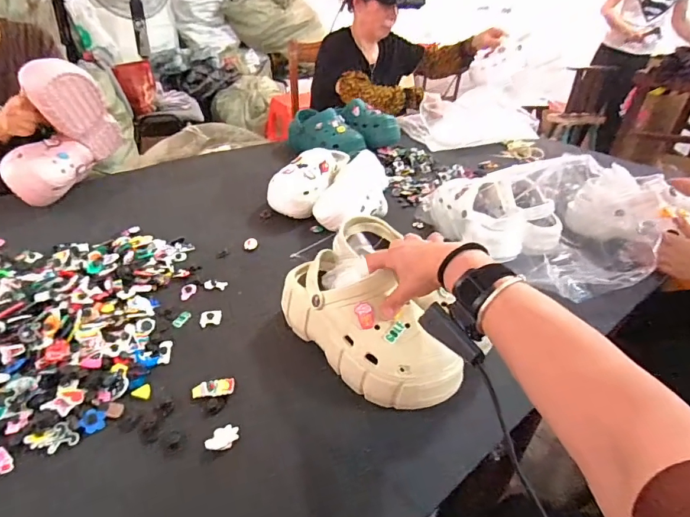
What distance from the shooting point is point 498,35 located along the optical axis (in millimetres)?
1465

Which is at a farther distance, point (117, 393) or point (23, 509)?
point (117, 393)

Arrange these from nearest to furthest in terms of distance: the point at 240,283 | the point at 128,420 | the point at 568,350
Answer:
1. the point at 568,350
2. the point at 128,420
3. the point at 240,283

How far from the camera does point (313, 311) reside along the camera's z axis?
1.892 ft

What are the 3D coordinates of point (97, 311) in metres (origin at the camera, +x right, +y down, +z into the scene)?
(-0.349, 0.074, 0.609)

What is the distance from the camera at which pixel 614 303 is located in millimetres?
854

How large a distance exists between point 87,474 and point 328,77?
4.883ft

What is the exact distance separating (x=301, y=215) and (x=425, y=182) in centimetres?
37.7

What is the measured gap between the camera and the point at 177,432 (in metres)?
0.475

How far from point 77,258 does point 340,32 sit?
121.5cm

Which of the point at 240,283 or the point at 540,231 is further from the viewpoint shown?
the point at 540,231

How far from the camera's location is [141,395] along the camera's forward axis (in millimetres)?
515

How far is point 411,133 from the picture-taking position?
1372 mm

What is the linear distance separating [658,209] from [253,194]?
0.932 meters

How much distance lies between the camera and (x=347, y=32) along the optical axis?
153.8 cm

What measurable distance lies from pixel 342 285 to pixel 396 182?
599 mm

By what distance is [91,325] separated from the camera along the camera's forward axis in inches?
23.13

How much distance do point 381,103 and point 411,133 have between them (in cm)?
14.3

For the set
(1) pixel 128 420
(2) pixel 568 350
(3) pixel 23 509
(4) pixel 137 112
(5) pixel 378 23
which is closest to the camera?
(2) pixel 568 350

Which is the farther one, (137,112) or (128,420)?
(137,112)

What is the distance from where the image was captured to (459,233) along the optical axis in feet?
2.756

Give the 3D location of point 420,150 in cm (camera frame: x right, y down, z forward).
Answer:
(21.2, -30.5, 127.0)

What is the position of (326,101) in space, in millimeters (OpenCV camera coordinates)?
(-72, -584, 1657)
